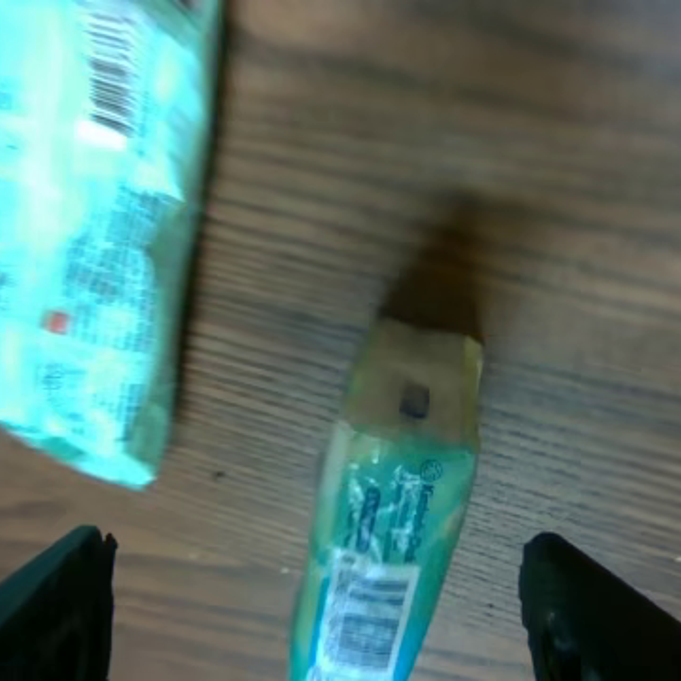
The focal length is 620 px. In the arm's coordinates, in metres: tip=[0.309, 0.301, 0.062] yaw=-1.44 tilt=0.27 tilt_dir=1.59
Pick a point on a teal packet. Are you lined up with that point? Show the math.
Teal packet: pixel (400, 464)
Spot straight below the gripper: (357, 498)
Error right in the picture ≈ 0.007 m
Error up in the picture ≈ 0.008 m
Picture right, in the arm's axes = (cos(yaw), sin(yaw)) = (cos(-1.44), sin(-1.44)) = (0.130, -0.991)
Picture up, in the arm's axes = (-sin(yaw), cos(yaw)) = (0.991, 0.130)
Move = error right × picture right + error up × picture up = 0.007 × (0.130, -0.991) + 0.008 × (0.991, 0.130) = (0.009, -0.006) m
New position = tip + move = (0.309, 0.301) + (0.009, -0.006) = (0.318, 0.295) m
Distance to move = √(0.009² + (-0.006)²) = 0.011 m
Lined up (within 0.02 m)? 0.011 < 0.02, so yes
